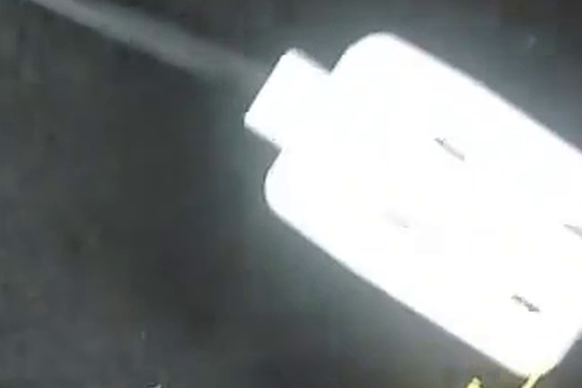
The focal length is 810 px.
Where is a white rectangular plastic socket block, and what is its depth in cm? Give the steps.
Location: (420, 178)
Endpoints: (376, 284), (501, 98)
Size in the image = sqrt((501 - 376)^2 + (284 - 98)^2) = 224 px
Physical size ≈ 3.7 cm
Depth = focal length * physical size / size in the image = 810 * 3.7 / 224 = 13.4 cm
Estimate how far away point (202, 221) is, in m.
0.138
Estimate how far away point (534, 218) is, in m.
0.137
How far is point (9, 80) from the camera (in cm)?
13.2
